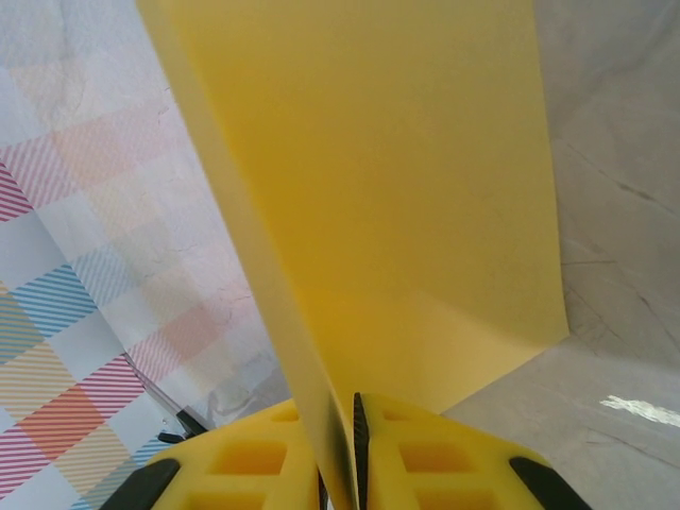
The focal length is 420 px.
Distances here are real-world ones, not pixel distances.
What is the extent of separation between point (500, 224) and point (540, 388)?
4.5 cm

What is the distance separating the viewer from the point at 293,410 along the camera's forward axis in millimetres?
80

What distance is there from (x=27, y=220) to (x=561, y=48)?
0.692 meters

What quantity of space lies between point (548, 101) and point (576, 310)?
0.138 ft

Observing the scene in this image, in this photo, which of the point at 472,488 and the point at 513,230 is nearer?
the point at 472,488

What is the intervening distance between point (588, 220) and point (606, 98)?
2.1cm

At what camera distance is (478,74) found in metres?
0.072

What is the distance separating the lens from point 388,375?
0.447 ft

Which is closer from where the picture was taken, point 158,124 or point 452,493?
point 452,493

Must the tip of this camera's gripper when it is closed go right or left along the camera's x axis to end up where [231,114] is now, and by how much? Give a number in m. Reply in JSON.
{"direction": "left", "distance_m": 0.031}

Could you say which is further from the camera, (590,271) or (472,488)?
(590,271)

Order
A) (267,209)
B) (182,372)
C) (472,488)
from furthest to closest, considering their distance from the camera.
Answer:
1. (182,372)
2. (267,209)
3. (472,488)

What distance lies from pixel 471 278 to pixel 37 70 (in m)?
0.271

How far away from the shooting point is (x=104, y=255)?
0.376m

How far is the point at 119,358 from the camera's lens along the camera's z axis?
68.1cm

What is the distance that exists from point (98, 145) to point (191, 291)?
3.85 inches

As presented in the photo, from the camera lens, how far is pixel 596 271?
7.7 cm

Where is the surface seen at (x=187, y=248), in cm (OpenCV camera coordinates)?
(-7.7, -0.4, 21.8)

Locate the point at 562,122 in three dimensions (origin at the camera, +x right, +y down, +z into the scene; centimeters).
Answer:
(3.7, -2.2, 6.8)

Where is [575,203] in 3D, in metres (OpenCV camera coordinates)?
(0.042, -0.009, 0.073)

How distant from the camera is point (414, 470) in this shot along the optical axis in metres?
0.070

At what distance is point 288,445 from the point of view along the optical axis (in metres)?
0.067

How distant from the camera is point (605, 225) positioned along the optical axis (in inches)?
2.82

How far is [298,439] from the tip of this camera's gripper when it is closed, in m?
0.026

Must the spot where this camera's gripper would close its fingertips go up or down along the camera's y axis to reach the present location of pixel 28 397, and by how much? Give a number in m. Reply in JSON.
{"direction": "down", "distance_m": 0.170}

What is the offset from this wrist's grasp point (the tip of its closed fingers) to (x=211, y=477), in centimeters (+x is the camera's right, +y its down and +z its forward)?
(-1.9, -0.4, -3.5)

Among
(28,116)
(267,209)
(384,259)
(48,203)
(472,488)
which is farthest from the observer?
(48,203)
